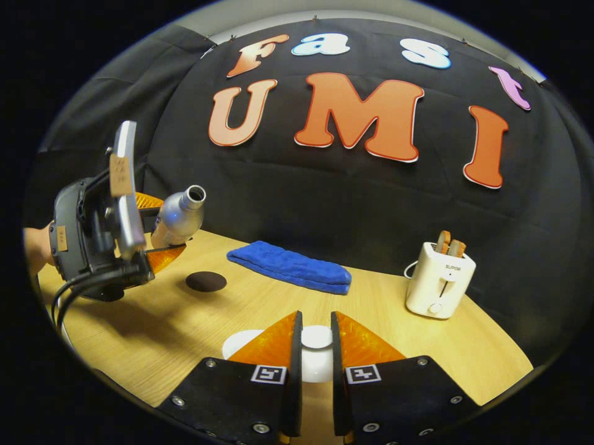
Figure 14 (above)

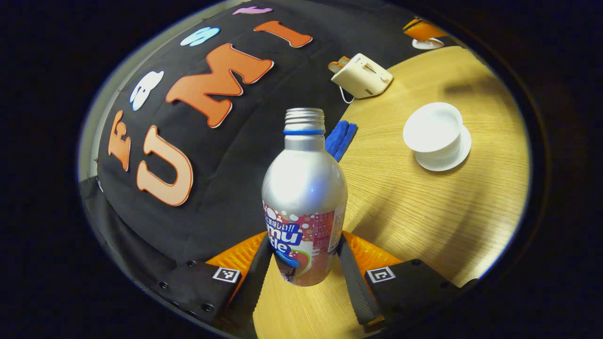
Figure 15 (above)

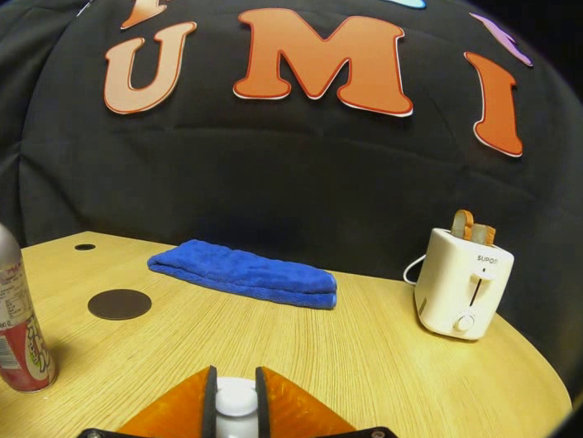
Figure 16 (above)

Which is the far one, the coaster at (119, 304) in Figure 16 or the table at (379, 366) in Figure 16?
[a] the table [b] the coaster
[b] the coaster
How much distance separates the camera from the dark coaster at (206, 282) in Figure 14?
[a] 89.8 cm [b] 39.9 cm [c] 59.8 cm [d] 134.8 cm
[b] 39.9 cm
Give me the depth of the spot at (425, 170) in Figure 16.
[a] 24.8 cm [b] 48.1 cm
[b] 48.1 cm
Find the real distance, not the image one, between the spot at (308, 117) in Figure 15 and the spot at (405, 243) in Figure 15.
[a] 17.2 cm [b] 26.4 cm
[a] 17.2 cm
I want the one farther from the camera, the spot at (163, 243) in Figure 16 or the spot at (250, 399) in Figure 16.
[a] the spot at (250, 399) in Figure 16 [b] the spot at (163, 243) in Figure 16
[b] the spot at (163, 243) in Figure 16
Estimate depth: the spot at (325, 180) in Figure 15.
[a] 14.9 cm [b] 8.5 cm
[b] 8.5 cm
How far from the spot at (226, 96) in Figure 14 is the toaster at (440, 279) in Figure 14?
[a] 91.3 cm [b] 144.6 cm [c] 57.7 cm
[a] 91.3 cm
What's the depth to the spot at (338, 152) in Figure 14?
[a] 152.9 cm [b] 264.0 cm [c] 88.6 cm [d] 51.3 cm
[d] 51.3 cm
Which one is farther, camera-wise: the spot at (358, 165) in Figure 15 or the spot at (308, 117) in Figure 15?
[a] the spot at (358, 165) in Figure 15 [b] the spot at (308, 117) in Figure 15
[a] the spot at (358, 165) in Figure 15
